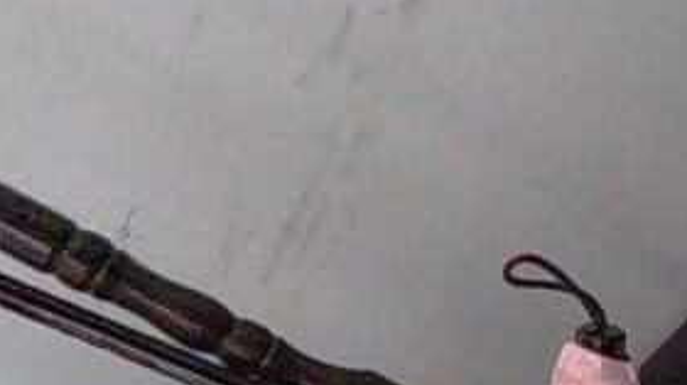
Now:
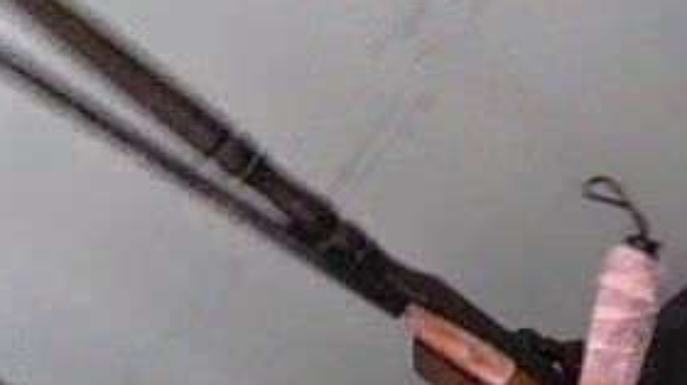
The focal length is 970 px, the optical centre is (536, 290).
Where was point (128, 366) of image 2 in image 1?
out of view
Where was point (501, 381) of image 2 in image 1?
out of view
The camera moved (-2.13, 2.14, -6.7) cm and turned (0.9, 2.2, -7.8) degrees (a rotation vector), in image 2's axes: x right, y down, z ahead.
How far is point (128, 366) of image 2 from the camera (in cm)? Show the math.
In image 1: out of view, so can't triangulate
Depth ≈ 55.9 cm
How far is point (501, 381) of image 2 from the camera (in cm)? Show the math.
In image 1: out of view, so can't triangulate
Depth ≈ 29.4 cm
